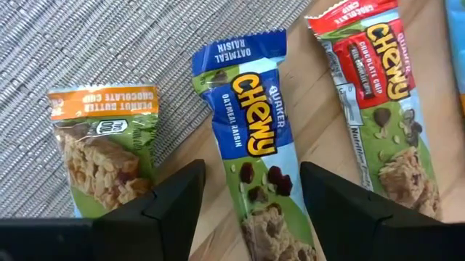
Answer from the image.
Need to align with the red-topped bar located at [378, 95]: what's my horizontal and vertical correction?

right: 4.7 cm / up: 3.8 cm

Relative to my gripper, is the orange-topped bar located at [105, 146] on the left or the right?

left

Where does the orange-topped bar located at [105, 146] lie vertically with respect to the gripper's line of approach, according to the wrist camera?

up: 2.6 cm

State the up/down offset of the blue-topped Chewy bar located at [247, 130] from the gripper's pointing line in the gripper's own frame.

up: 2.8 cm

